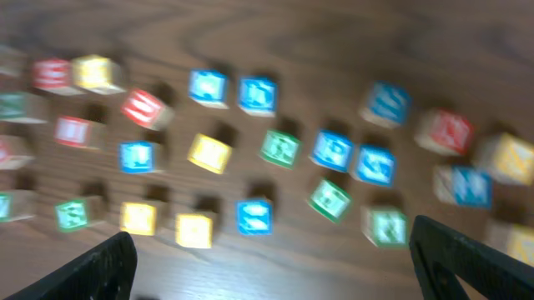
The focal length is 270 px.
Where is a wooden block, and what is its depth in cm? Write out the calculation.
Pixel: (145, 109)
Opposite edges: (139, 124), (156, 97)
Size in pixels = sqrt((156 - 139)^2 + (124 - 97)^2) = 32 px
Actual size ≈ 3.3 cm
Depth = focal length * actual size / size in pixels = 270 * 3.3 / 32 = 27.8 cm
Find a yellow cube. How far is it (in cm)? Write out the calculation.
Pixel: (210, 152)
Opposite edges: (203, 167), (215, 139)
Size in pixels = sqrt((215 - 203)^2 + (167 - 139)^2) = 30 px
Actual size ≈ 3.1 cm
Depth = focal length * actual size / size in pixels = 270 * 3.1 / 30 = 27.9 cm
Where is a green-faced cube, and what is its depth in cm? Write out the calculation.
Pixel: (330, 200)
Opposite edges: (322, 213), (339, 188)
Size in pixels = sqrt((339 - 322)^2 + (213 - 188)^2) = 30 px
Actual size ≈ 3.0 cm
Depth = focal length * actual size / size in pixels = 270 * 3.0 / 30 = 27.0 cm
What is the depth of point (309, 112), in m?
0.297
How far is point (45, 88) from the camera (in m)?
0.296
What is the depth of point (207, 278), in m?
0.294
